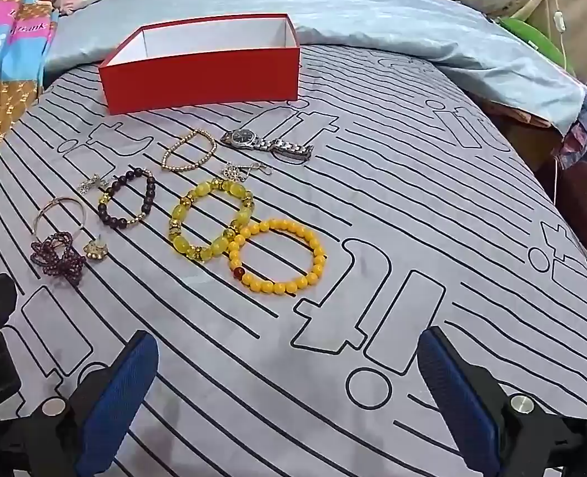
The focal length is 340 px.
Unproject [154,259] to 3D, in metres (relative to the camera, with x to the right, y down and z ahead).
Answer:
(-0.098, 0.014, 0.228)

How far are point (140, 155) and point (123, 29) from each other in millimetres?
405

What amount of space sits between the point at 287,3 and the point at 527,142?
1.976 ft

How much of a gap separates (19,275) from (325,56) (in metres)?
0.487

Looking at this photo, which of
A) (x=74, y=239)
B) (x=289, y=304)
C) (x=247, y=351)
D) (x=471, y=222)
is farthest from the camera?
(x=471, y=222)

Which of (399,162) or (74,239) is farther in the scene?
(399,162)

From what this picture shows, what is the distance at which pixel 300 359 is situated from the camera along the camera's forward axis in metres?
0.187

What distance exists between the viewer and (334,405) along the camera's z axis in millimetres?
170

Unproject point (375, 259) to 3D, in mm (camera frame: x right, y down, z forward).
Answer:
(57, 15, 236)

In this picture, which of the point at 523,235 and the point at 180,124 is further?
the point at 180,124

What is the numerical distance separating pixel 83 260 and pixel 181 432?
143mm

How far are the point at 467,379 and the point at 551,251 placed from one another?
0.818ft

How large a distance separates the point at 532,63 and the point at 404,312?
0.713 meters

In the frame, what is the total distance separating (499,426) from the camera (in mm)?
62

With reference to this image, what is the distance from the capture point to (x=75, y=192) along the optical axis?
10.65 inches

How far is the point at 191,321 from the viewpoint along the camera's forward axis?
0.653ft

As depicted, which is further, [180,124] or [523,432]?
[180,124]

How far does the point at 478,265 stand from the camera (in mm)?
234

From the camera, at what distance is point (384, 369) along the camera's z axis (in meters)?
0.184

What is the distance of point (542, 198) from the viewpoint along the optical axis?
290mm

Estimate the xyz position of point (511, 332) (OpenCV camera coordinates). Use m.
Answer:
(0.151, 0.065, 0.198)

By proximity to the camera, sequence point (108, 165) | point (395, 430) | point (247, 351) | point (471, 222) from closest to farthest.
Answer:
point (395, 430), point (247, 351), point (471, 222), point (108, 165)

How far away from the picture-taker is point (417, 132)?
341 millimetres
